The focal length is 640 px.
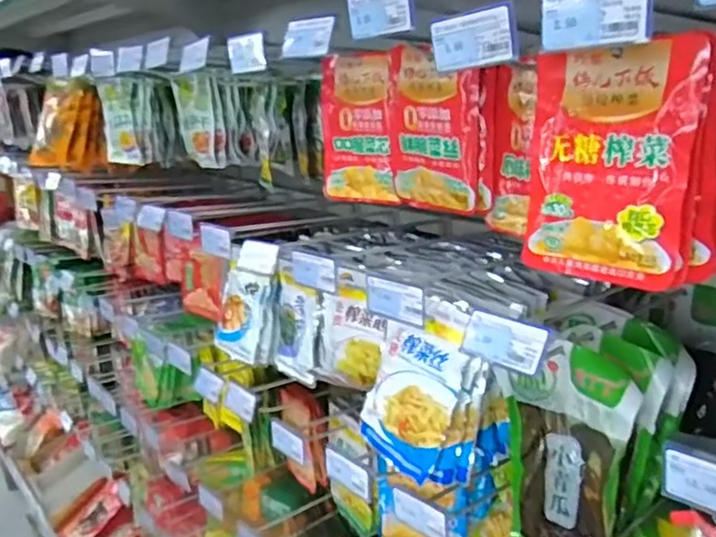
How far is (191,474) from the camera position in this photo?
1404mm

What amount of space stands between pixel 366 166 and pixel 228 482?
0.914m

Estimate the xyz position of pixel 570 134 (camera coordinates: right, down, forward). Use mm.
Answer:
(155, -98, 457)

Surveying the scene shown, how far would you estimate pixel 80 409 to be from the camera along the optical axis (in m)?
2.421

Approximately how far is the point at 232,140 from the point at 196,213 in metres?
0.246

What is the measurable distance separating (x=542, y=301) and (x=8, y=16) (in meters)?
2.206

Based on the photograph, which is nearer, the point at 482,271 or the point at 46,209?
the point at 482,271

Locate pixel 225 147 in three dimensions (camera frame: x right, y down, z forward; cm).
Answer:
(-22.2, -20.3, 108.4)

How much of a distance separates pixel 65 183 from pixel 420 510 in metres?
1.171

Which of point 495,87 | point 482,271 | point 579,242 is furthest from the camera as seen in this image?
point 482,271

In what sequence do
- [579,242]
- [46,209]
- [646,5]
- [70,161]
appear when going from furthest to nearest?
1. [46,209]
2. [70,161]
3. [579,242]
4. [646,5]

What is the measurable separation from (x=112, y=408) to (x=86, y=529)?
2.406ft

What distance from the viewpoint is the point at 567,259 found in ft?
1.549

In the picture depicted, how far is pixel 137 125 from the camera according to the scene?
123.2cm

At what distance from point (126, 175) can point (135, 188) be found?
60mm

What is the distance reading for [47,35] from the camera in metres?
2.294

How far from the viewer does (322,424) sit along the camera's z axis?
1001 mm

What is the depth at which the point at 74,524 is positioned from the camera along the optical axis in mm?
2102

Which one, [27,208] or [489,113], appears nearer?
[489,113]

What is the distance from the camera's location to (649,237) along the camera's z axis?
16.74 inches

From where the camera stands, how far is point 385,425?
680mm

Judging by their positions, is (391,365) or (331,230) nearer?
(391,365)

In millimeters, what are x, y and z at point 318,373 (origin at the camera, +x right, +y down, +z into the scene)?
(-49, 134, 814)
